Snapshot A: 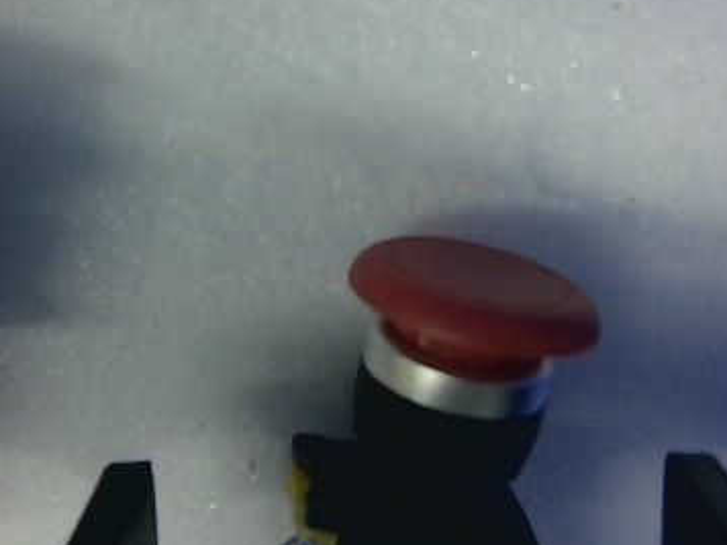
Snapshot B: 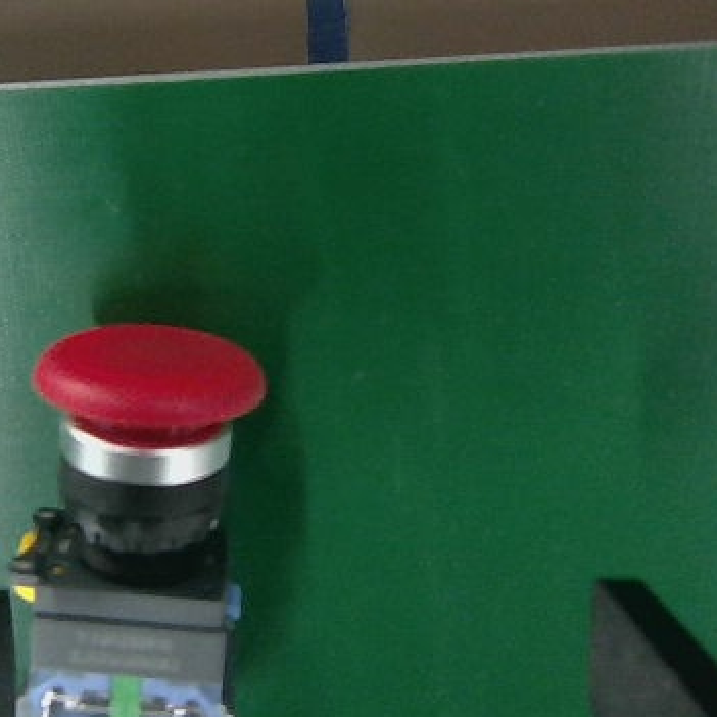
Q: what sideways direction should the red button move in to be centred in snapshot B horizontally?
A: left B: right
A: B
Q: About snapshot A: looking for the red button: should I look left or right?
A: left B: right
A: B
